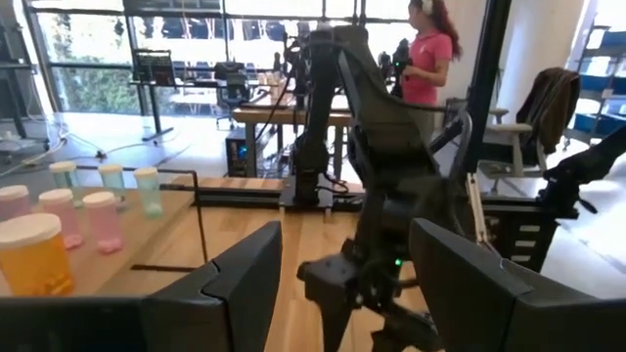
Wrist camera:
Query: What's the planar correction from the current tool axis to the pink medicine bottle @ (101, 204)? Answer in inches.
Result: It's 8.7 inches to the left and 2.9 inches down.
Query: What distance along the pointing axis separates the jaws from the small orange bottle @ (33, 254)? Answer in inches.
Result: I'd say 4.4 inches.
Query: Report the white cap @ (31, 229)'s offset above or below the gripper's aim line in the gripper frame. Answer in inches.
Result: In the tool frame, the vertical correction needed to align with the white cap @ (31, 229) is 2.6 inches down.
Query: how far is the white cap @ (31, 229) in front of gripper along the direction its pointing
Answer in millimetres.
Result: 120 millimetres from the fingertips.
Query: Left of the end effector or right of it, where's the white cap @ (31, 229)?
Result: Left, I think.
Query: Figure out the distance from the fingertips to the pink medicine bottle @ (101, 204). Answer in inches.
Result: Close to 11.7 inches.
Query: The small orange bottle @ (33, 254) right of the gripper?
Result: No
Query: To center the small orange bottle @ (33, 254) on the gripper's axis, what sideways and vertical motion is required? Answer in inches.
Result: In the gripper frame, pointing the fingers straight at the small orange bottle @ (33, 254) calls for a shift of 9.0 inches to the left and 3.3 inches down.
